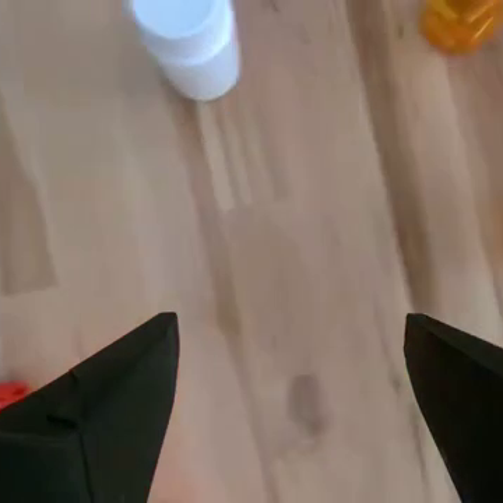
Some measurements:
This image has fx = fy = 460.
you're the gripper. is the cap at pixel (183, 25) less than 0.05 meters from your fingertips?
[A] No
[B] Yes
[A]
